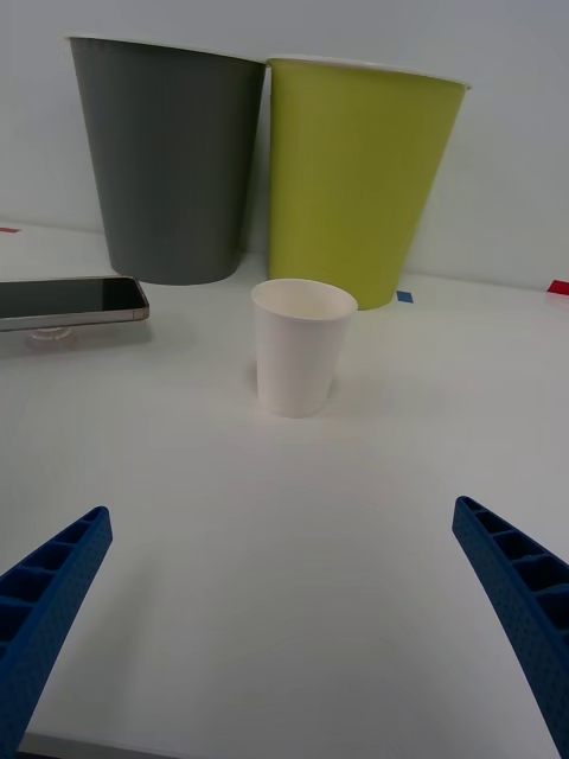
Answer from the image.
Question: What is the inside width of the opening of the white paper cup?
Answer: 0.064 meters

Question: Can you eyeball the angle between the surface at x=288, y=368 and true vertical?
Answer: 11°

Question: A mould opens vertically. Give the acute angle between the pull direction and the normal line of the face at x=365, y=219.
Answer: 84°

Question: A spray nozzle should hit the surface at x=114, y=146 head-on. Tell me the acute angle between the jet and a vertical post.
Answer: 82°

